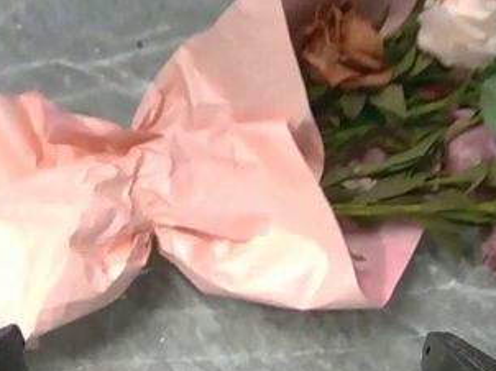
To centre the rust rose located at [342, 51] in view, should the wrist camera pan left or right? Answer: right
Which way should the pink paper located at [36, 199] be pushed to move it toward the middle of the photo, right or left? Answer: right
